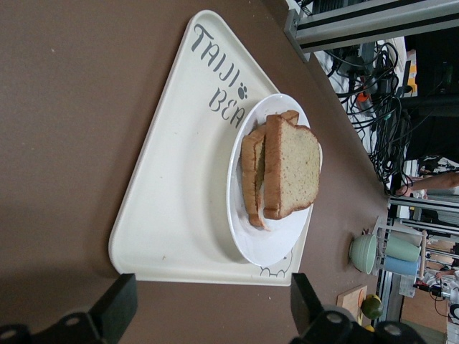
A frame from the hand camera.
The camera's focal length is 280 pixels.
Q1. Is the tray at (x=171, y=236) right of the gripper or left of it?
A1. Should be left.

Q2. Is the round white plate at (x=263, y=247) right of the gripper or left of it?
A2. Should be right.

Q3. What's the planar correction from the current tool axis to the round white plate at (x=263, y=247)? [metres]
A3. Move 0.052 m to the right and 0.052 m down.

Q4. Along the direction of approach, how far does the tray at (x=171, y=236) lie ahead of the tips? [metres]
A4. Something like 0.103 m.

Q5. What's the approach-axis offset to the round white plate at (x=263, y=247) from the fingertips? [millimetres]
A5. 200 mm or so.

